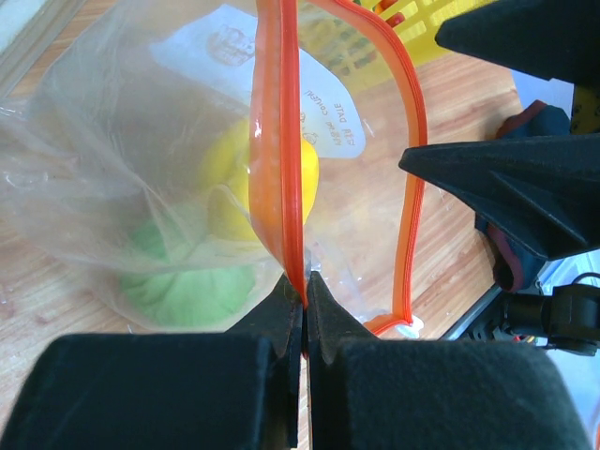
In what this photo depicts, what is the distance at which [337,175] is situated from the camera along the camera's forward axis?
1.417 feet

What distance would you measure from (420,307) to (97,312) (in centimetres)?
37.1

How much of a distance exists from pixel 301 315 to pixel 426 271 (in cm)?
42.6

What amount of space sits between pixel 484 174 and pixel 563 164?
3.0 centimetres

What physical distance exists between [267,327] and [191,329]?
19.7 centimetres

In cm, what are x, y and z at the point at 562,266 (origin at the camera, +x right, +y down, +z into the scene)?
(47.8, 7.1, 67.3)

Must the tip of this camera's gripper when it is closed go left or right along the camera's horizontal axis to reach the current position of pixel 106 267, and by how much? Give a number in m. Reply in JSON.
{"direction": "left", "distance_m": 0.159}

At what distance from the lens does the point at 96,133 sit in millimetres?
297

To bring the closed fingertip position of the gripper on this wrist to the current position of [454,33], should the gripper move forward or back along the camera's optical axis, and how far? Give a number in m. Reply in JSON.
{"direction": "forward", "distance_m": 0.034}

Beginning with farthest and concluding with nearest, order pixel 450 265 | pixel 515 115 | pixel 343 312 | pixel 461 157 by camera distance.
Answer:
pixel 515 115
pixel 450 265
pixel 461 157
pixel 343 312

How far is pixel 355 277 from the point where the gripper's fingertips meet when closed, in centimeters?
28.7

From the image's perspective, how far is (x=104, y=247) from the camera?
0.967 ft

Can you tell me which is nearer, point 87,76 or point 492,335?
point 87,76

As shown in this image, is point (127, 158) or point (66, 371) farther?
point (127, 158)

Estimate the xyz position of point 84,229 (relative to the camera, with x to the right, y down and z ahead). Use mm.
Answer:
(-178, 1, 292)

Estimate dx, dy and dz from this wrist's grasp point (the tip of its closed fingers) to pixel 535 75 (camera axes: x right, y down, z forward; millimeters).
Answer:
(122, -99, 41)

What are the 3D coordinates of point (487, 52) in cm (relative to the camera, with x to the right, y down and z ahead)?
(9.3, -9.1, 18.7)

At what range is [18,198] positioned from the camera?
270 millimetres

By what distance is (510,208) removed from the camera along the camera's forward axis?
0.520 feet

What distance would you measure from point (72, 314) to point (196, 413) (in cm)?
30.7

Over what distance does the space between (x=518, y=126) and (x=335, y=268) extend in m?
0.370

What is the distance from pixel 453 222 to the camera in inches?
20.75

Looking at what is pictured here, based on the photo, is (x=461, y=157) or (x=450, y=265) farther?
(x=450, y=265)

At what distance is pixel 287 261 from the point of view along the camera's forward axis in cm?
11.9

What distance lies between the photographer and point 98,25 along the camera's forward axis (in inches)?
11.87

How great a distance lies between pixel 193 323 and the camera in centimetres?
26.0

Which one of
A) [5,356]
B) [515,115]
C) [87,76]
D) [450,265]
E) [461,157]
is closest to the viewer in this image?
[461,157]
